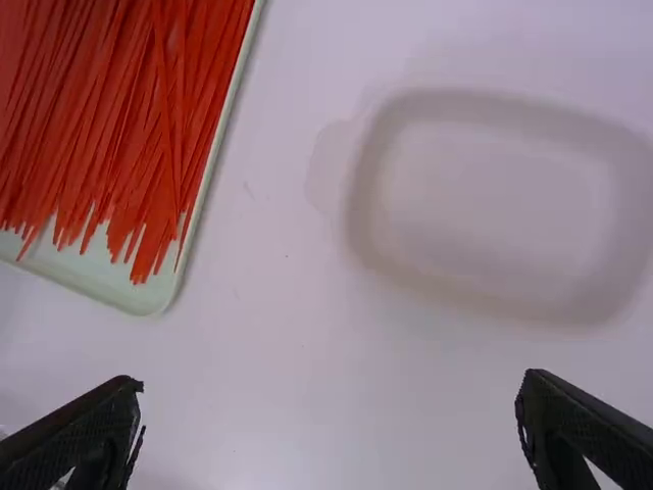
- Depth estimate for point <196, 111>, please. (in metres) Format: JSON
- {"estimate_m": 0.32}
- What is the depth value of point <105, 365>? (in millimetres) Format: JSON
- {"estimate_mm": 345}
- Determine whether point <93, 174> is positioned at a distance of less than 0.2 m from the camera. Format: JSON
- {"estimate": false}
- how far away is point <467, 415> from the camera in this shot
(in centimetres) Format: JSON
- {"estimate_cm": 28}
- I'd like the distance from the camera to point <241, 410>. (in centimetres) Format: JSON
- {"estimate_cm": 32}
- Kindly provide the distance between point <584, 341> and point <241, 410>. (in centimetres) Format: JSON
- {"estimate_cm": 26}
